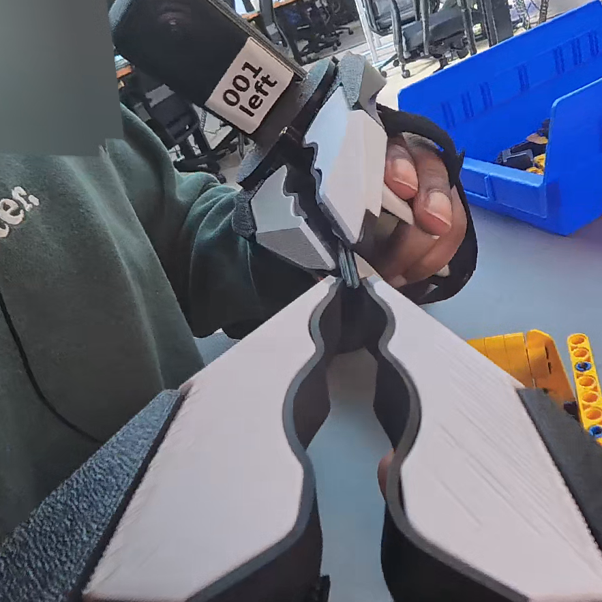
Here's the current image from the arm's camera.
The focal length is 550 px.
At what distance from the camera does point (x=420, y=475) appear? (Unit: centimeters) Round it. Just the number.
8

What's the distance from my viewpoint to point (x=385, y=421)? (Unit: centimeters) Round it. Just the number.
11

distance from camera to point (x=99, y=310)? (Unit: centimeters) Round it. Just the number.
28

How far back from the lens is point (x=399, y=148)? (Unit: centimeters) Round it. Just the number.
23

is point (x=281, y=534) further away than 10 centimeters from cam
no

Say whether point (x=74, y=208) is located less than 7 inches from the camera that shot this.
no

